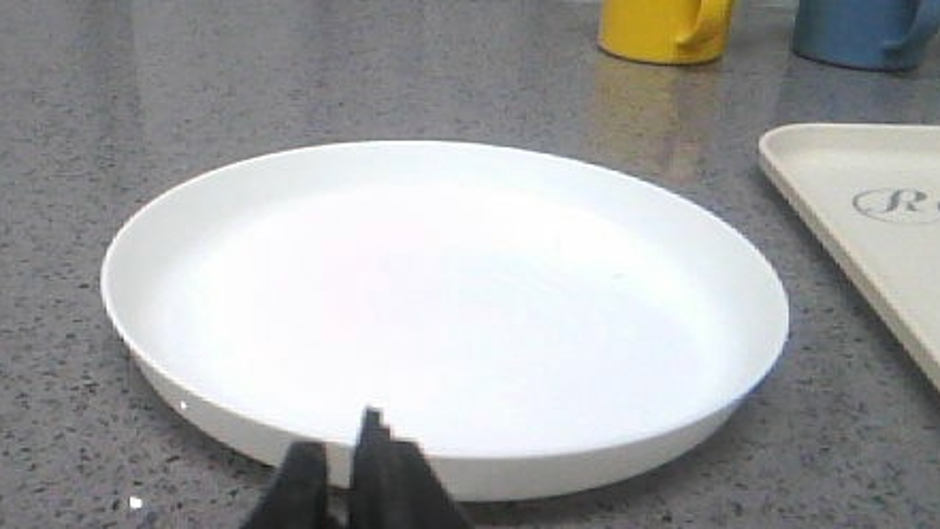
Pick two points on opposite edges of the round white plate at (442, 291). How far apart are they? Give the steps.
True size ≈ 16.9 cm
Edge pixels: (100, 274), (777, 361)
Size in pixels = √((777 - 100)² + (361 - 274)²) = 683 px
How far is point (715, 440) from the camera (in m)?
0.251
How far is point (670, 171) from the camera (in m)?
0.415
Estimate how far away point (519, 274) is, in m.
0.328
